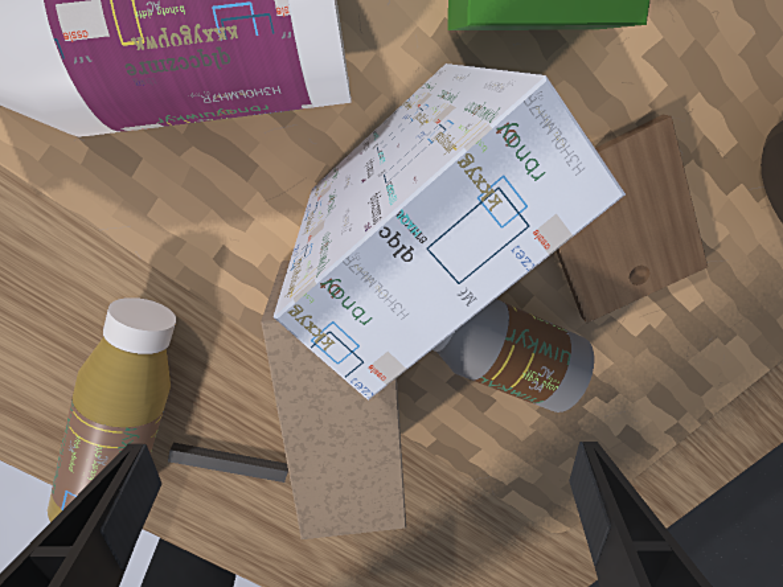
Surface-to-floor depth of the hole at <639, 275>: 0.4cm
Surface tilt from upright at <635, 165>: 90 deg
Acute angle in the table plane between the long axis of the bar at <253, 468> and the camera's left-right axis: 18 deg
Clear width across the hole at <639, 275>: 1.2cm
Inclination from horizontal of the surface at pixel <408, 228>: 0 deg
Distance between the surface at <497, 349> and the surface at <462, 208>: 14.7cm
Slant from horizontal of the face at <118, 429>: 18 deg
